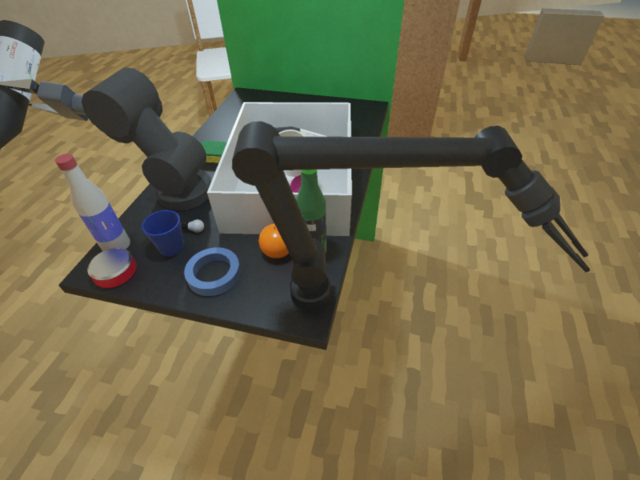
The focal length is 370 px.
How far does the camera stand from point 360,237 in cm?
180.3

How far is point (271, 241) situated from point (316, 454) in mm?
791

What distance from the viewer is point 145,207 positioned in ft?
3.067

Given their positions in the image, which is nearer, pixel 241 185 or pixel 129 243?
pixel 129 243

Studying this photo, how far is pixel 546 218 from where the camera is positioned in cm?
62.0

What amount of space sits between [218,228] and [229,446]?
0.767 meters

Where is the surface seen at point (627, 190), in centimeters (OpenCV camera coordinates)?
(166.9, -27.1, 203.3)

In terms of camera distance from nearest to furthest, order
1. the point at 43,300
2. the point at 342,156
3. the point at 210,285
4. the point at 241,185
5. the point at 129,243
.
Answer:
the point at 342,156 → the point at 210,285 → the point at 129,243 → the point at 241,185 → the point at 43,300

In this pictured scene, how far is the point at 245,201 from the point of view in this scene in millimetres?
792

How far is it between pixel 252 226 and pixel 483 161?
49.0 cm

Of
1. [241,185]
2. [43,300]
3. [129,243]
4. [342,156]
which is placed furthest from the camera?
[43,300]

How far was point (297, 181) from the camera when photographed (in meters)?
0.892

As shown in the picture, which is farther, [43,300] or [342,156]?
[43,300]

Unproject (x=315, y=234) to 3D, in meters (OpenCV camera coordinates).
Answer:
(-0.009, -0.012, 0.751)

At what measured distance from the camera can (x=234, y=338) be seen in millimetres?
1462

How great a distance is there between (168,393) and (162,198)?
77.6 cm

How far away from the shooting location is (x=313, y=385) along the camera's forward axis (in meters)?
1.327

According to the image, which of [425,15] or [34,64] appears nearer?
[34,64]

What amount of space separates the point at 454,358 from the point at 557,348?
1.301 ft

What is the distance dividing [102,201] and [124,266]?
0.136 metres

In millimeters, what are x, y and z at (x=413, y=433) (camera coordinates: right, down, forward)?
(302, 625, 1213)

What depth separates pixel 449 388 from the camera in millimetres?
1311

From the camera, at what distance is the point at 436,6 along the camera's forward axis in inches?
72.43
